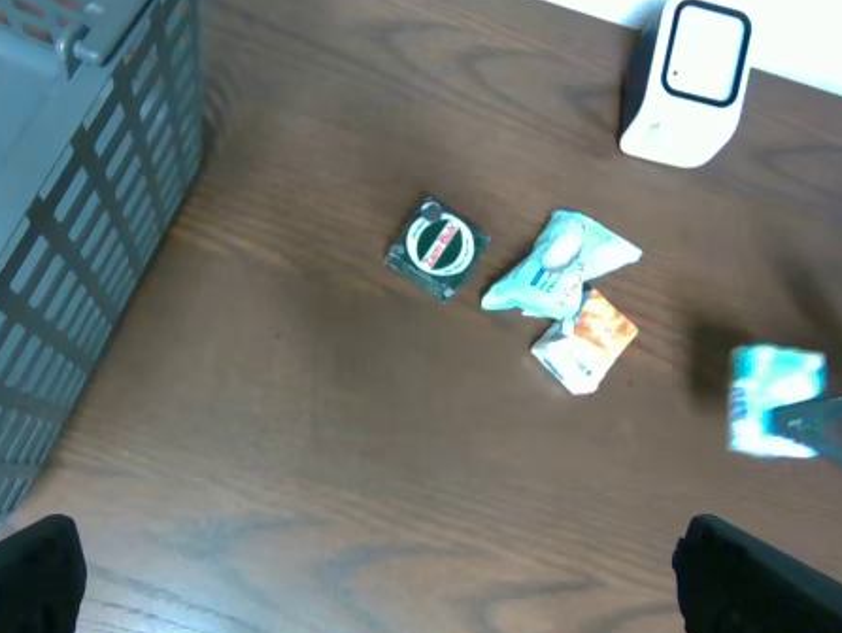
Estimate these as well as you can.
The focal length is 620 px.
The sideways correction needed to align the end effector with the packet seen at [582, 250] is 168 millimetres right.
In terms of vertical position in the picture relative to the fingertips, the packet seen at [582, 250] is further up.
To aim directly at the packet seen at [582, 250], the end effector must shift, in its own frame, down.
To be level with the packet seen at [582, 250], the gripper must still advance 404 millimetres.
